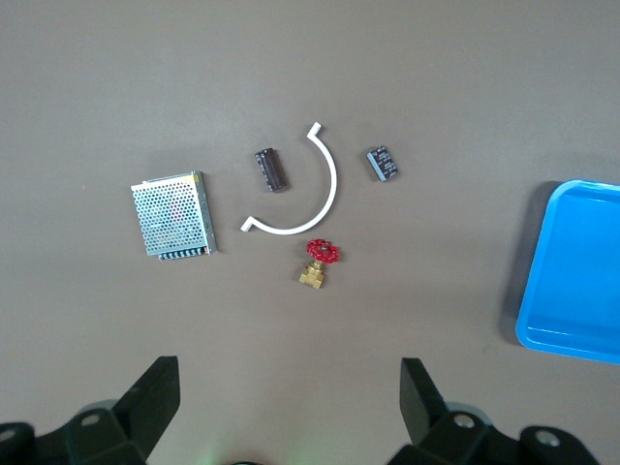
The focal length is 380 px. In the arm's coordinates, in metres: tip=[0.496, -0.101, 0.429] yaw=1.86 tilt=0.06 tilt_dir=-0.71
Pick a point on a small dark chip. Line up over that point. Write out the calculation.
Small dark chip: pixel (380, 159)
Spot straight below the gripper: (321, 243)
Gap right in the image ≈ 0.087 m
Gap up in the image ≈ 0.125 m
Image right, in the arm's axes = (cos(yaw), sin(yaw)) = (cos(1.86), sin(1.86)) = (-0.285, 0.958)
Image up, in the arm's axes = (-sin(yaw), cos(yaw)) = (-0.958, -0.285)
Move = gap right * image right + gap up * image up = 0.087 * (-0.285, 0.958) + 0.125 * (-0.958, -0.285) = (-0.145, 0.048) m
Goal = tip + move = (0.496, -0.101) + (-0.145, 0.048) = (0.351, -0.053) m
Length of the move = sqrt((-0.145)^2 + 0.048^2) = 0.153 m
Lined up to begin with (within 0.02 m)? 0.153 >= 0.02, so no
